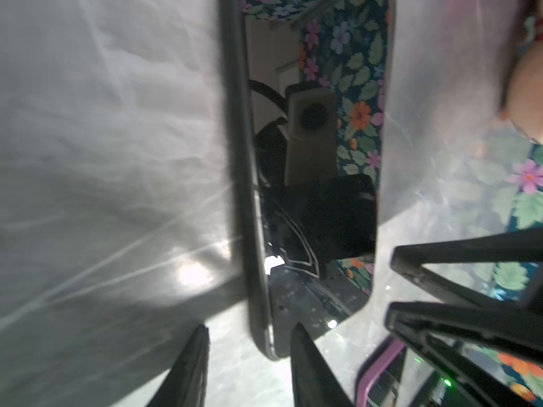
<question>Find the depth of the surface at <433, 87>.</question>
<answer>~16.6 cm</answer>
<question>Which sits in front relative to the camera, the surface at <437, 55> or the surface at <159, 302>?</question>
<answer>the surface at <159, 302></answer>
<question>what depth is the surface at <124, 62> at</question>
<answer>~5.8 cm</answer>
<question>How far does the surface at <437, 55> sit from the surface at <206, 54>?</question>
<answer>~15.8 cm</answer>
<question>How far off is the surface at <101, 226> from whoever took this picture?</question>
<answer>~6.3 cm</answer>
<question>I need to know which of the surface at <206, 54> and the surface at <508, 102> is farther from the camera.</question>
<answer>the surface at <508, 102></answer>
